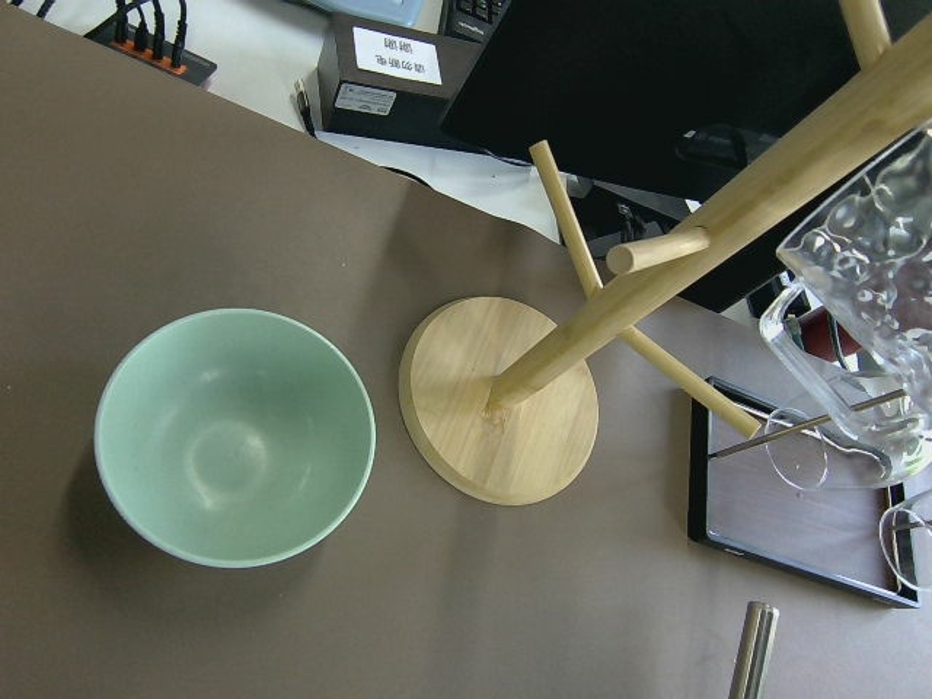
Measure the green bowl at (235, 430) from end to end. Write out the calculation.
Real size ~ 13.3 cm
Opposite edges: (95, 438), (374, 438)
Size in pixels = 374 - 95 = 279 px
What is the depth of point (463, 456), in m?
0.431
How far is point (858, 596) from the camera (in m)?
0.530
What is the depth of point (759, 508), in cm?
51.8
